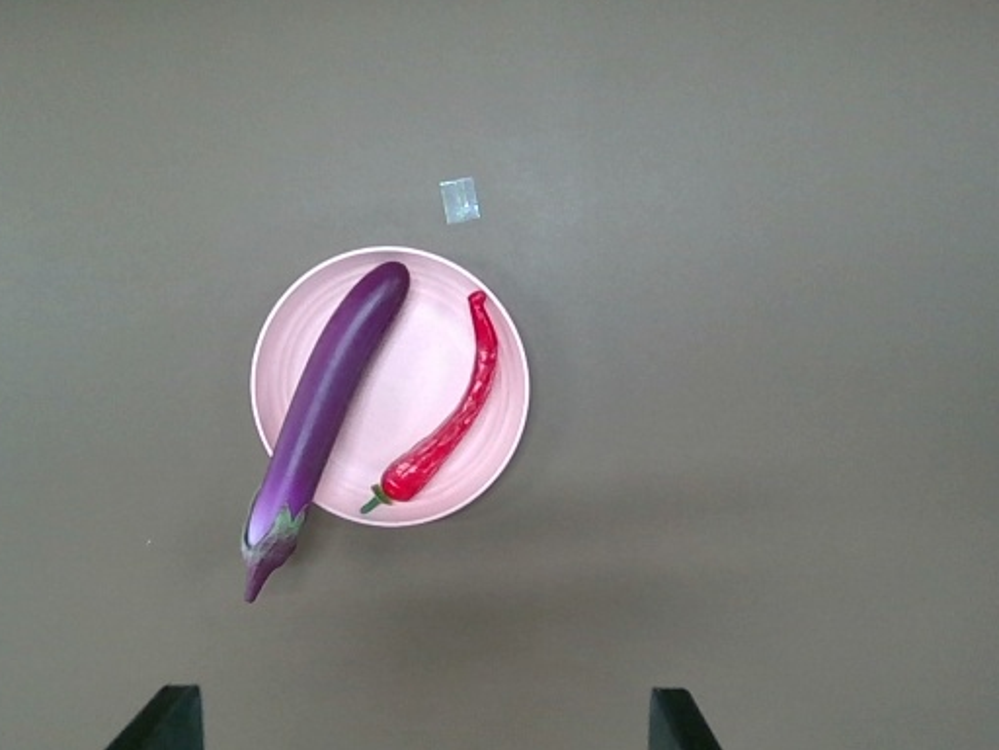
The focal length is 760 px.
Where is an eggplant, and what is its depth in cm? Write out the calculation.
Location: (324, 411)
Edge pixels: (246, 576), (385, 264)
Apparent size = sqrt((385 - 246)^2 + (576 - 264)^2) = 342 px
True size ≈ 23.4 cm
Depth = focal length * true size / apparent size = 760 * 23.4 / 342 = 52.0 cm
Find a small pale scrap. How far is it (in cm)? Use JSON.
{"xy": [461, 198], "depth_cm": 54.3}
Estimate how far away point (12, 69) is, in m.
0.55
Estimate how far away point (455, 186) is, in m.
0.54
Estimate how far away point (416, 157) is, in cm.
54.1
